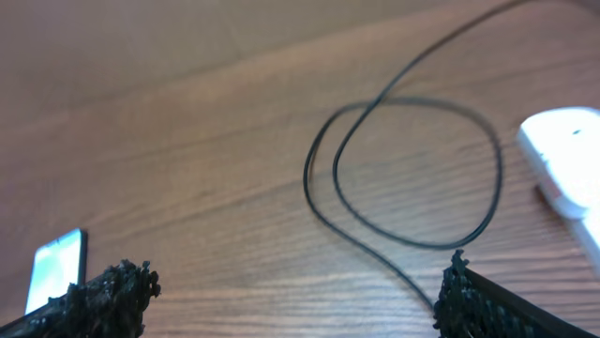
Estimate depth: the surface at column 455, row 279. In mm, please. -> 88 millimeters.
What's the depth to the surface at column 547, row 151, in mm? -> 272 millimeters.
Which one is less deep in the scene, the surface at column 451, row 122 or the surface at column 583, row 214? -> The surface at column 583, row 214.
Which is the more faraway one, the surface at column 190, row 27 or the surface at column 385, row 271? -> The surface at column 190, row 27.
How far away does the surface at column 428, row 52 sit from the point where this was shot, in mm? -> 411 millimeters.
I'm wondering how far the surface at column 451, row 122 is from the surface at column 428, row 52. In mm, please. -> 124 millimeters.
